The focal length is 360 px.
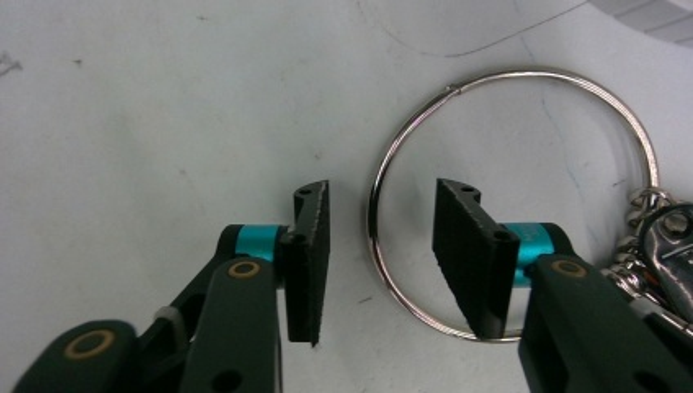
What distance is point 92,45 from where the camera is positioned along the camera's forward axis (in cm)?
9.9

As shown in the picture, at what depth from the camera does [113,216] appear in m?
0.108

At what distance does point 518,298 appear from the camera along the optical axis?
0.335ft

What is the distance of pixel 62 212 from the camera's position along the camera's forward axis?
108 mm

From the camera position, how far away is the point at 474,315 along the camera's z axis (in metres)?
0.073

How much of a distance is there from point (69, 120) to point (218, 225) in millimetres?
52

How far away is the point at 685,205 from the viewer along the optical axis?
0.101 m

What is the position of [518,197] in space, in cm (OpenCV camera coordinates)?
(5.3, 0.0, 10.8)

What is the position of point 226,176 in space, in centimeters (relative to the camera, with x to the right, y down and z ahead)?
(-3.6, -0.6, 10.6)

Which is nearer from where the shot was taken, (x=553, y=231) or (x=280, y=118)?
(x=553, y=231)

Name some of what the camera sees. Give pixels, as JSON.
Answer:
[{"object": "silver key ring", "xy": [523, 76]}]

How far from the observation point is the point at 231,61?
0.100 meters

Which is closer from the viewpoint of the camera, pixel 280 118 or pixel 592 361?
pixel 592 361

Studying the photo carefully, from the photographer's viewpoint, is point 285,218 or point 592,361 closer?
point 592,361

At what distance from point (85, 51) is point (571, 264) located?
130 millimetres

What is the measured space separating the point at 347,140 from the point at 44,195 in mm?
93

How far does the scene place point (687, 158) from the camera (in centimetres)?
10.7

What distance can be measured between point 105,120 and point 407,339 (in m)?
0.115
